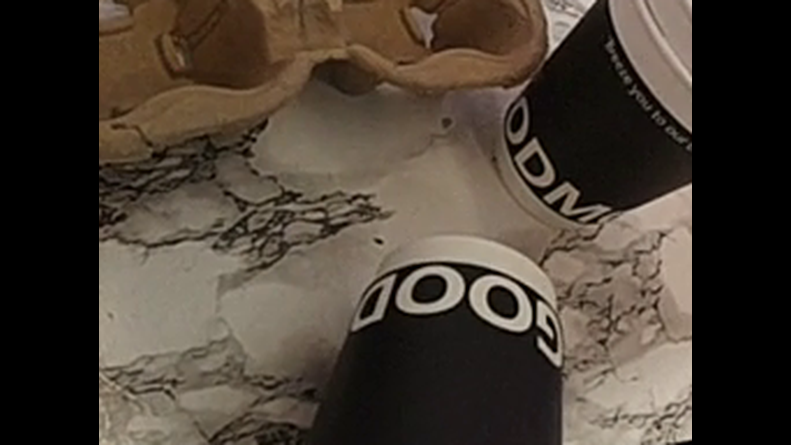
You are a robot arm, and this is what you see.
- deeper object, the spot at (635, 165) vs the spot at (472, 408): the spot at (635, 165)
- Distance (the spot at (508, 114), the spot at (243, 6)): 0.122 m
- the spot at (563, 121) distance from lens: 0.285 m
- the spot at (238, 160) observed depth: 0.275 m
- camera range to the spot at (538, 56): 0.303 m
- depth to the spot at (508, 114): 0.325 m
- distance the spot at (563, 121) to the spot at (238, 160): 0.119 m
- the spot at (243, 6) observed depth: 0.257 m
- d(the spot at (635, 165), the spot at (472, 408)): 0.128 m
